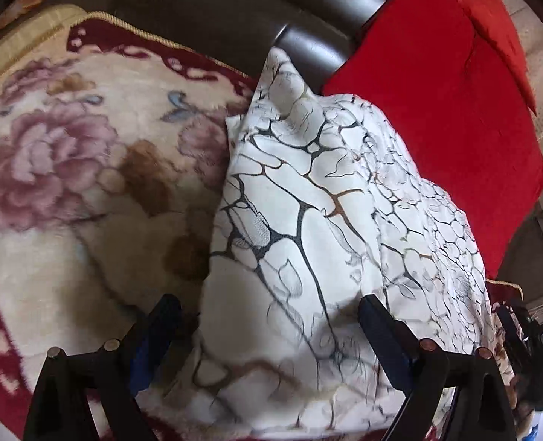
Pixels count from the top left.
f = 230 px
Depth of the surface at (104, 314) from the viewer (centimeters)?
8.8 cm
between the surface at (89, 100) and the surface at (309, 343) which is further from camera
the surface at (89, 100)
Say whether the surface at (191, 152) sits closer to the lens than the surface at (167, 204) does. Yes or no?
no
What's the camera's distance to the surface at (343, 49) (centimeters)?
30.1 cm
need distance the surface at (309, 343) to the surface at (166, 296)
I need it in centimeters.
6.5 cm
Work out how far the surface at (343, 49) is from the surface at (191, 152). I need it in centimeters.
32.8 cm
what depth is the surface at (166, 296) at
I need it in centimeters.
9.1 cm
